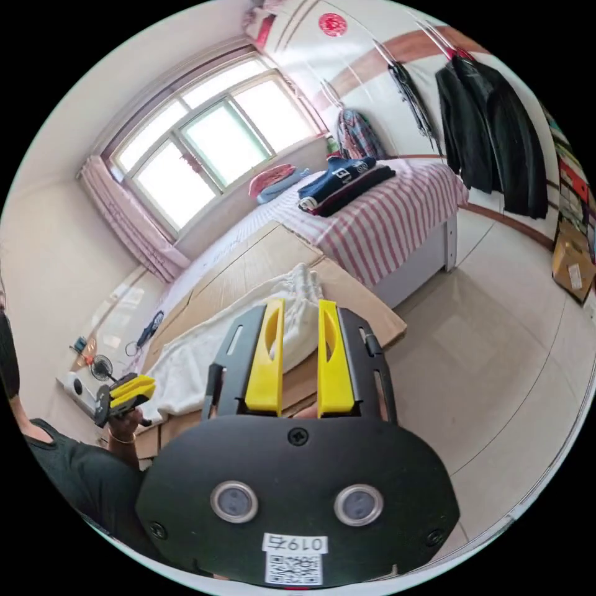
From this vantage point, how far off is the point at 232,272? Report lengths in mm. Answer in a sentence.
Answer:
In camera coordinates, the point at 232,272 has a depth of 992 millimetres.
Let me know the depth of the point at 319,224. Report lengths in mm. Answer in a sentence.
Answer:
The depth of the point at 319,224 is 798 millimetres.
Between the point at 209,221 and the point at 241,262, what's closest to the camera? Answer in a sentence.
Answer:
In this photo, of the point at 209,221 and the point at 241,262, the one closer to the camera is the point at 241,262.
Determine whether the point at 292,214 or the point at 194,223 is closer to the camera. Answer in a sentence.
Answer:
Of the point at 292,214 and the point at 194,223, nearest the camera position is the point at 292,214.
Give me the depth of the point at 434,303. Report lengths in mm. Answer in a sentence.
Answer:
The distance from the camera to the point at 434,303 is 1068 millimetres.
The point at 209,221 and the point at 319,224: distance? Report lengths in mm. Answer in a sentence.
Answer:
The point at 209,221 and the point at 319,224 sit about 3131 millimetres from each other.
